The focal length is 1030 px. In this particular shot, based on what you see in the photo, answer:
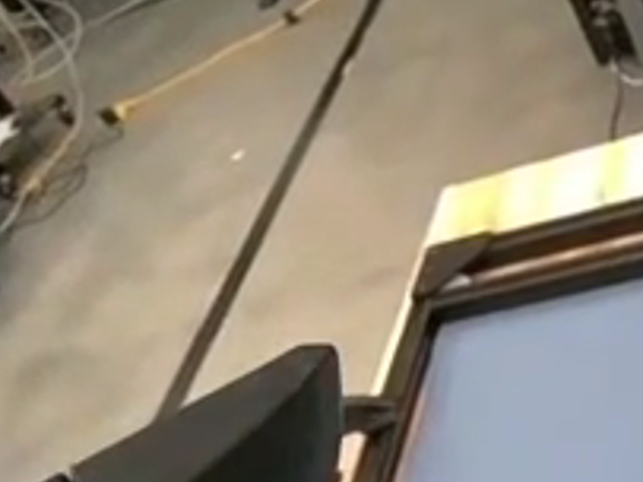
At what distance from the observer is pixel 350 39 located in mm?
3435

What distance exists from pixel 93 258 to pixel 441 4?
1.289 metres

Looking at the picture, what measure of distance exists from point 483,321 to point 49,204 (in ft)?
10.001

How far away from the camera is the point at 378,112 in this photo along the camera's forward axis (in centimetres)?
290.1

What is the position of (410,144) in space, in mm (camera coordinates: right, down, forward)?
(234, -248, 2657)

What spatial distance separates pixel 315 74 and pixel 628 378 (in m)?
2.802

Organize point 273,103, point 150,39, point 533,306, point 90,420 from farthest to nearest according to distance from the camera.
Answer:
point 150,39, point 273,103, point 90,420, point 533,306

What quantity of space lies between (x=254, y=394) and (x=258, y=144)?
3075 millimetres

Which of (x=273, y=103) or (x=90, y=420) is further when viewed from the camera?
(x=273, y=103)

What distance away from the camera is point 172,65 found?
160.29 inches

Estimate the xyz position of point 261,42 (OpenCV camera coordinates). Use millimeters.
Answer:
(-199, -720, 3857)

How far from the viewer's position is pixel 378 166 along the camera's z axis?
264.9cm

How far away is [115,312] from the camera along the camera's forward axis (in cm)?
279.3

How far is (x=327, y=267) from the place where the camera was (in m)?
2.411

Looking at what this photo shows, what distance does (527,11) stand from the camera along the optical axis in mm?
2910

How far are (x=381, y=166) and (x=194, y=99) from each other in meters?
1.274

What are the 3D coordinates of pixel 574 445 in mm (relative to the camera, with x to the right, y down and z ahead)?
(155, 126, 615)

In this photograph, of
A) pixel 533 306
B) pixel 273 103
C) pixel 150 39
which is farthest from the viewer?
pixel 150 39

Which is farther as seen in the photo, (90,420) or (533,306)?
(90,420)

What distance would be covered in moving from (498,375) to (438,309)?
0.280 feet

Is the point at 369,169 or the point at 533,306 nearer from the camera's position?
the point at 533,306

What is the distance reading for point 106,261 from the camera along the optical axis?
307.1 cm

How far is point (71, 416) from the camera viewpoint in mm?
2493
